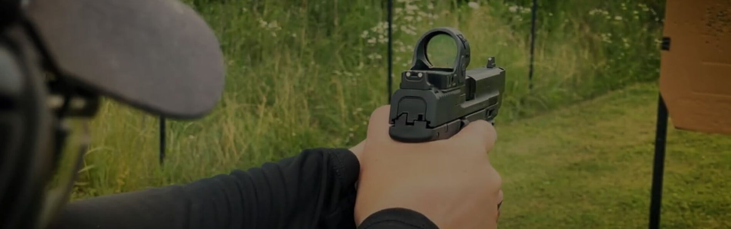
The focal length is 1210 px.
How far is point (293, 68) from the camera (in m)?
1.350
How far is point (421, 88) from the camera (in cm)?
90.1
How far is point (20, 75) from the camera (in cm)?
51.6
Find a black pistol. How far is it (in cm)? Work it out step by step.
Position in the image: (444, 93)
Opposite edges: (388, 131), (495, 64)
Span in pixels = √((495 − 388)² + (131 − 64)²) = 126 px
True span ≈ 9.5 cm
Distance from the camera = focal length × true span ÷ span in pixels = 1210 × 9.5 ÷ 126 = 91.2 cm
